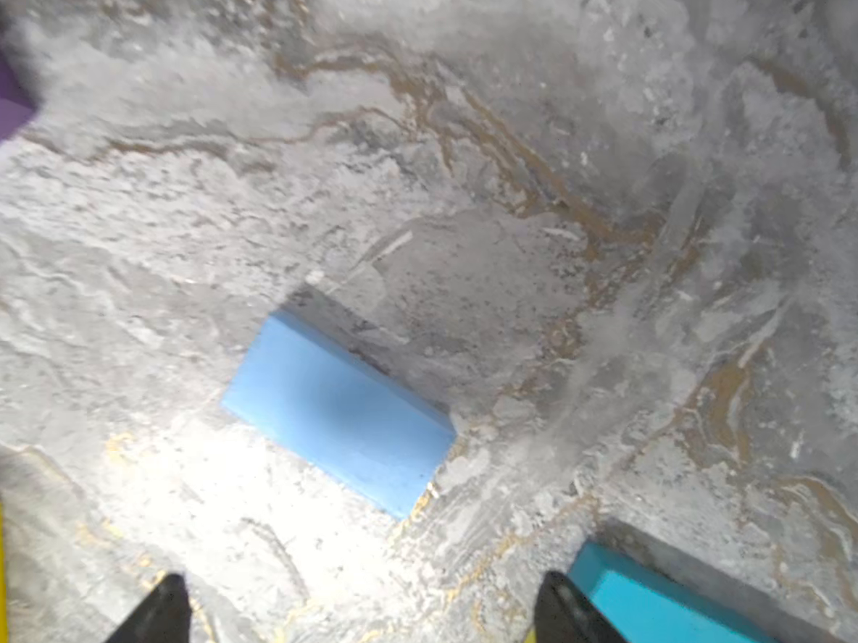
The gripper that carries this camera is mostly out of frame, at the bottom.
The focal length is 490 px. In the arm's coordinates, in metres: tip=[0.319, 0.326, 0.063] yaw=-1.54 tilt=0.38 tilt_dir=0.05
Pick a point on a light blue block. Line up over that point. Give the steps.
Light blue block: pixel (341, 413)
Where the gripper would land: (373, 513)
Error right in the image ~ -0.009 m
Error up in the image ~ 0.026 m
Image right, in the arm's axes = (cos(yaw), sin(yaw)) = (cos(-1.54), sin(-1.54)) = (0.031, -1.000)
Image up, in the arm's axes = (-sin(yaw), cos(yaw)) = (1.000, 0.031)
Move = error right * image right + error up * image up = -0.009 * (0.031, -1.000) + 0.026 * (1.000, 0.031) = (0.026, 0.010) m
Goal = tip + move = (0.319, 0.326) + (0.026, 0.010) = (0.345, 0.336) m
Distance to move = sqrt(0.026**2 + 0.010**2) = 0.028 m
Lined up to begin with (within 0.02 m)? 0.028 >= 0.02, so no
